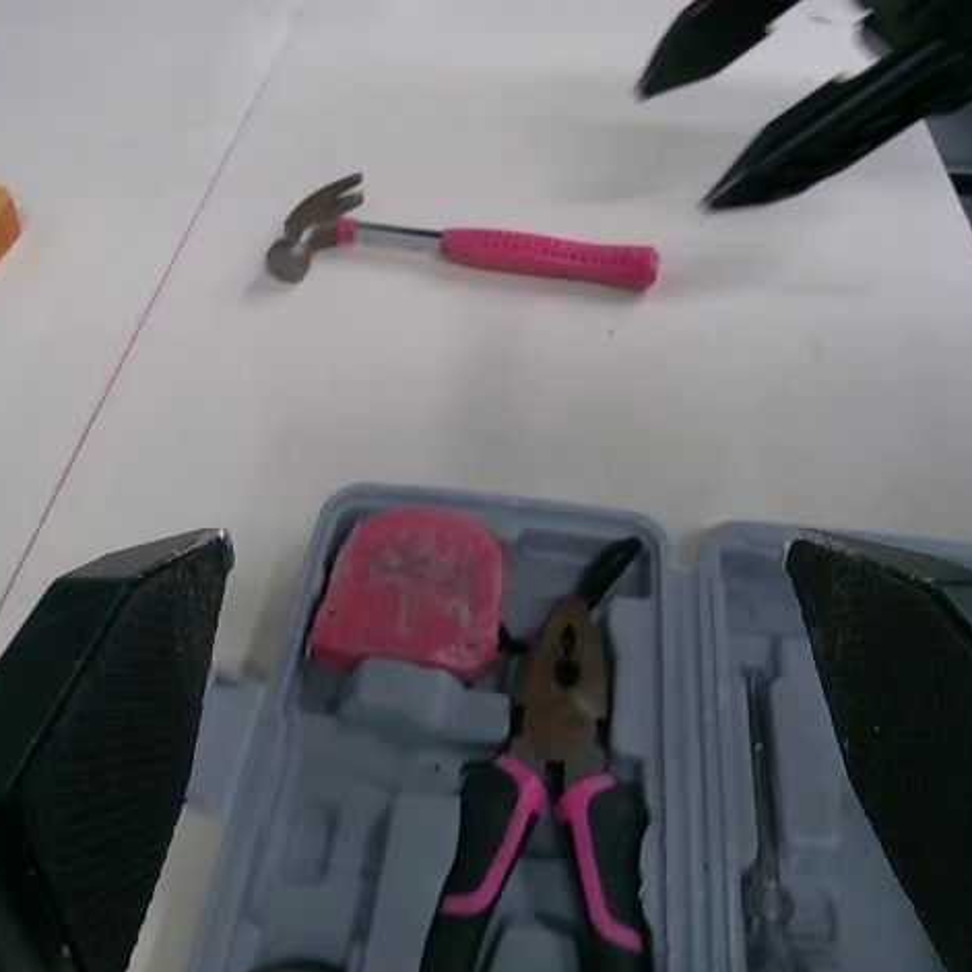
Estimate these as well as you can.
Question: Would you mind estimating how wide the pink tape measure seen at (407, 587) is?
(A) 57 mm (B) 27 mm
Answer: A

